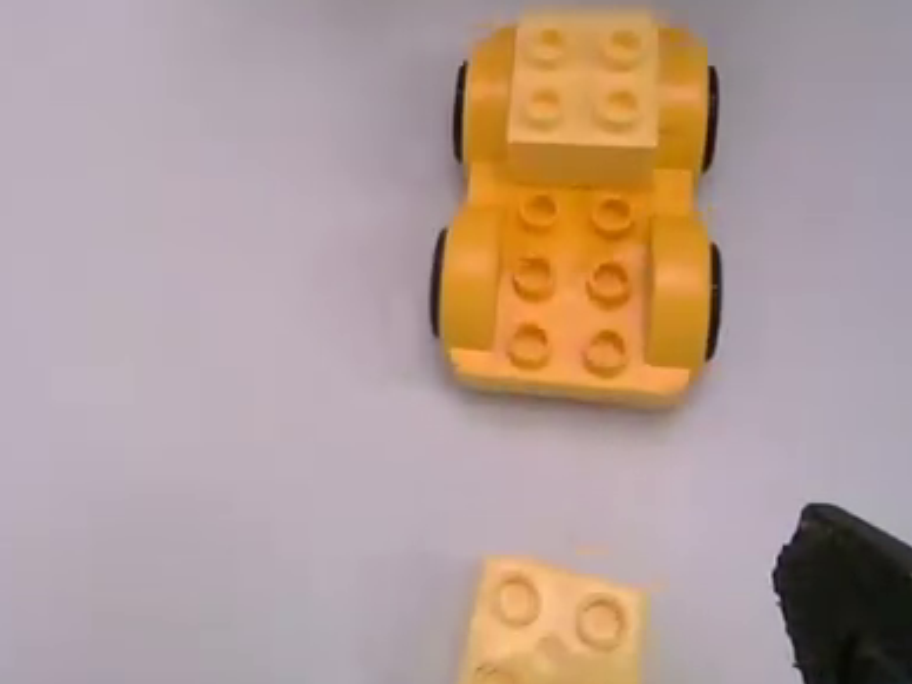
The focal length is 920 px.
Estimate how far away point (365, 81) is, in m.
0.26
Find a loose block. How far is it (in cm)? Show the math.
Location: (548, 673)
Opposite edges: (459, 666), (637, 683)
Span in pixels = √((637 - 459)² + (683 - 666)²) = 179 px
Real span ≈ 3.2 cm
Depth = focal length · real span / span in pixels = 920 · 3.2 / 179 = 16.4 cm
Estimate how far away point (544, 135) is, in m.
0.20
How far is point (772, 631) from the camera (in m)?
0.18
